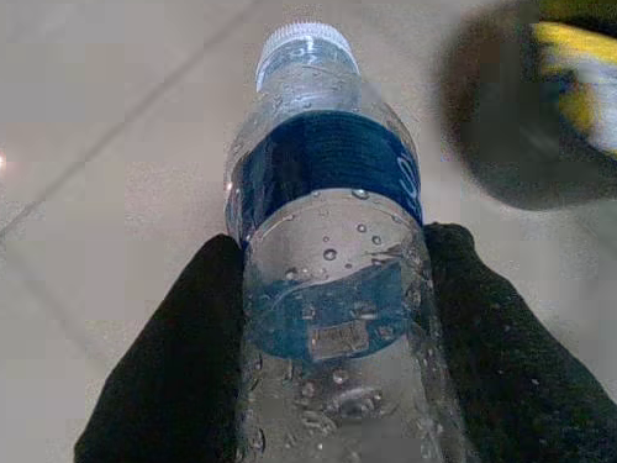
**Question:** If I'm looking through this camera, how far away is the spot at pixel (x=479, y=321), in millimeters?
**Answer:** Roughly 72 mm from the viewpoint.

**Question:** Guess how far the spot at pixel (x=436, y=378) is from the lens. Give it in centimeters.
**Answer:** Looks like 7.2 cm.

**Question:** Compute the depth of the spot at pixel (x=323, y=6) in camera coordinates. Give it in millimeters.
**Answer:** It's 677 mm away.

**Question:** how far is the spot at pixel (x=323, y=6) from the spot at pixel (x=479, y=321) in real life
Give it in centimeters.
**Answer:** Roughly 68.4 cm.

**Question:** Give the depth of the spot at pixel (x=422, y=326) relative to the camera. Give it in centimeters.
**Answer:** Its depth is about 7.7 cm.

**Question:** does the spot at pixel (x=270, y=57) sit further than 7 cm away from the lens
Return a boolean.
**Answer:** True

